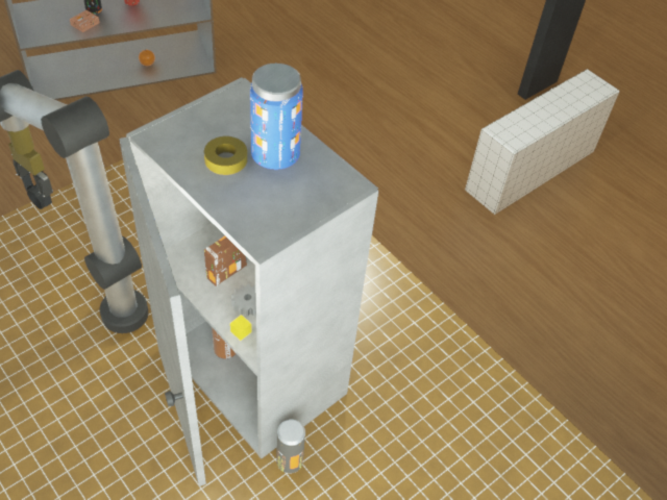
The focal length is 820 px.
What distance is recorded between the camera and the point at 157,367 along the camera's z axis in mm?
1763

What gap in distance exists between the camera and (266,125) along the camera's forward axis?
120.7 centimetres

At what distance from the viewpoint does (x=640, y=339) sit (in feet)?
9.170

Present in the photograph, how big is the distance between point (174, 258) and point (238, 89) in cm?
35.8

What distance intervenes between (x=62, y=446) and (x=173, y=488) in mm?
247

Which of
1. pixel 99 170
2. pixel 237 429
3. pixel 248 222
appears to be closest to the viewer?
pixel 248 222

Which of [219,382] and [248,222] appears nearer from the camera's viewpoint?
[248,222]

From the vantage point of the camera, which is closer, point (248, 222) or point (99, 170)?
point (248, 222)

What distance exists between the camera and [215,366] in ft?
5.787

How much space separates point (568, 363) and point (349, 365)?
4.265 feet

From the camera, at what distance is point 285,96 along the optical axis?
3.833ft

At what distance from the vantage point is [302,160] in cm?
129.7

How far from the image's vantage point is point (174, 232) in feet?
5.080

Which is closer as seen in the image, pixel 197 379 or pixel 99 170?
pixel 99 170

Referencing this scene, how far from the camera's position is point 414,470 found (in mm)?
1652

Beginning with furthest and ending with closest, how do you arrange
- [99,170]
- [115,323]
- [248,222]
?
1. [115,323]
2. [99,170]
3. [248,222]

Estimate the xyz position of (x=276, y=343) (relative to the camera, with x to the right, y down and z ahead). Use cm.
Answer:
(-9.5, 15.5, 135.7)

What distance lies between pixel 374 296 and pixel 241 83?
0.698 metres

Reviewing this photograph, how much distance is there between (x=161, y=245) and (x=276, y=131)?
0.784ft

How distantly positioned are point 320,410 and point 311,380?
0.166m

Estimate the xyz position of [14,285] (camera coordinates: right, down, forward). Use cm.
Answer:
(-73.8, 8.3, 187.3)

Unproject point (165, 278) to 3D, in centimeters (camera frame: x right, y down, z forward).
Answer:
(-23.4, 4.0, 113.3)

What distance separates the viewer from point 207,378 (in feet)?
5.719
